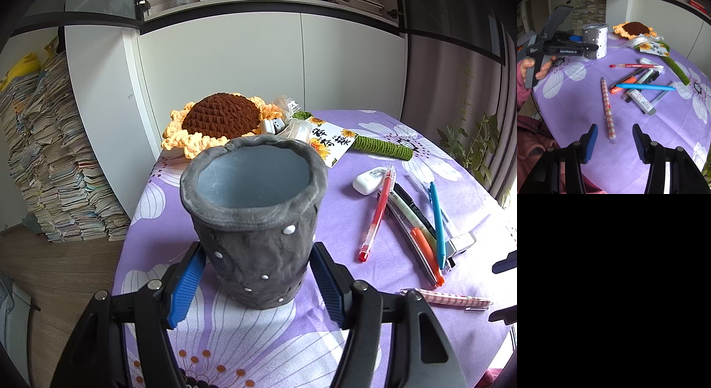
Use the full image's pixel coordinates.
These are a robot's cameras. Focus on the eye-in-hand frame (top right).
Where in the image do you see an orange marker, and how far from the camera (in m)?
(630, 80), 0.193 m

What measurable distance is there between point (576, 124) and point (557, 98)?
7.5cm

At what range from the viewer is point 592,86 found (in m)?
0.19

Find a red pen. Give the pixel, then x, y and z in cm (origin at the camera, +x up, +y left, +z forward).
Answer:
[635, 66], at (8.0, -5.5, 22.4)

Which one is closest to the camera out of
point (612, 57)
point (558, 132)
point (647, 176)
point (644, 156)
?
point (644, 156)

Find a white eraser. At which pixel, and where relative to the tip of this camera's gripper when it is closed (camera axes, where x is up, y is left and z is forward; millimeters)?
(641, 103), offset (33, -45, 27)

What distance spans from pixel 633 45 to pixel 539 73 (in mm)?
297

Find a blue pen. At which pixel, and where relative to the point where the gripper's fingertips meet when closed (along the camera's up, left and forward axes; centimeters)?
[646, 87], offset (6.4, -6.1, 5.0)

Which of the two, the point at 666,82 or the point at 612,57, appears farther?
the point at 612,57

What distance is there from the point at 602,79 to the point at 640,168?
192mm

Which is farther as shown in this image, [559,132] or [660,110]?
[660,110]

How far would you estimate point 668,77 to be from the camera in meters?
0.23

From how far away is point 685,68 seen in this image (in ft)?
0.93

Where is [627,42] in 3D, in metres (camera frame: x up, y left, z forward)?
(0.190, -0.045, 0.278)

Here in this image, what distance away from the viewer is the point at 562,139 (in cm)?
12.8

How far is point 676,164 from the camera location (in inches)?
1.76

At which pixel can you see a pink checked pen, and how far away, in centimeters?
(607,107), 16.1 centimeters

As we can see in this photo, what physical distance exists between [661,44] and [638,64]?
18.7cm

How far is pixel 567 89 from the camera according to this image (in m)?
0.19

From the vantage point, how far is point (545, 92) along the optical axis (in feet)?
0.59

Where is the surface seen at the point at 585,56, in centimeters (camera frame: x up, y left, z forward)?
(12.4, 8.5, 24.9)

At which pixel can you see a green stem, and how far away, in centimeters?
(675, 70), 24.0 centimeters

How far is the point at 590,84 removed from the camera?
0.20m
